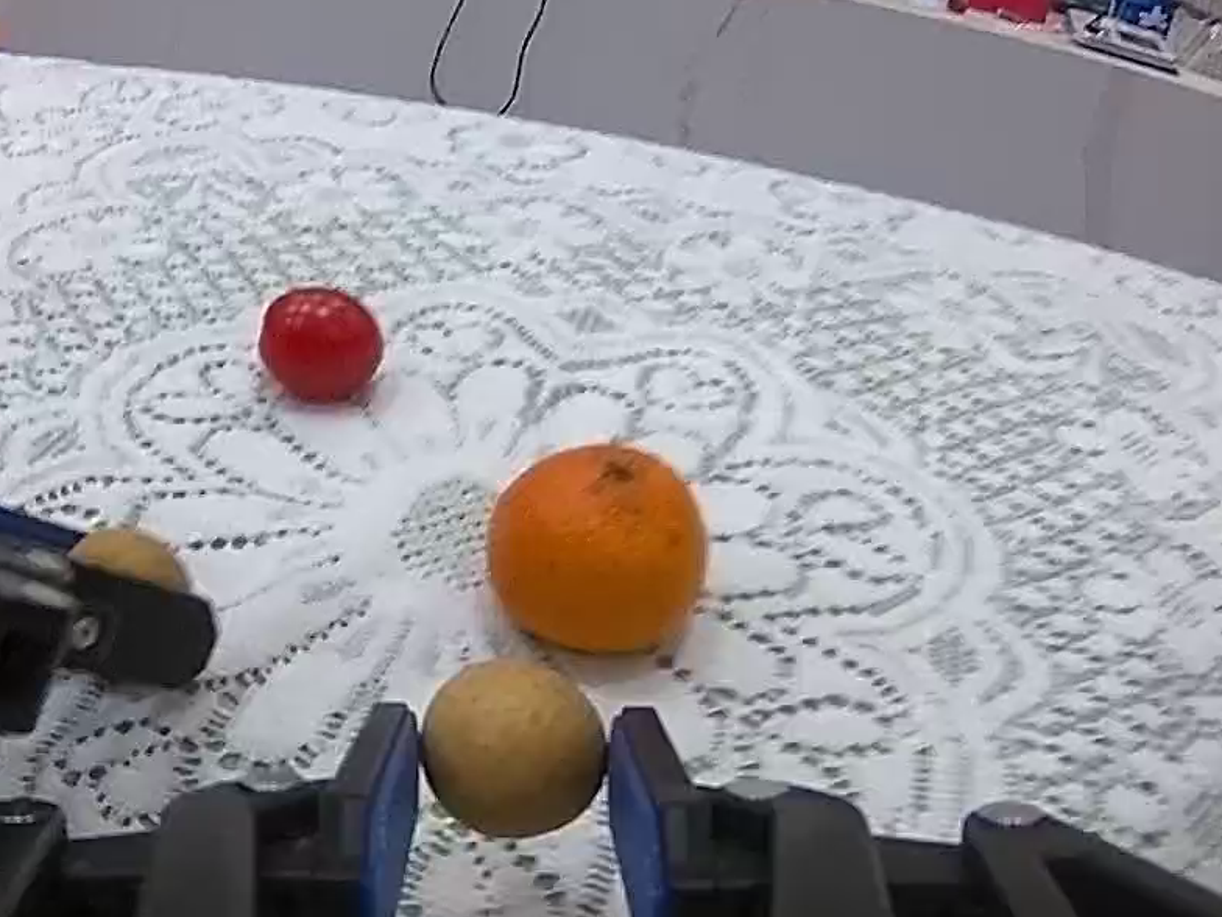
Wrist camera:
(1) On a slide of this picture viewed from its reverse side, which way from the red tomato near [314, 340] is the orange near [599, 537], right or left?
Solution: left
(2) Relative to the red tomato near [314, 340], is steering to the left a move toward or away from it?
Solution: toward
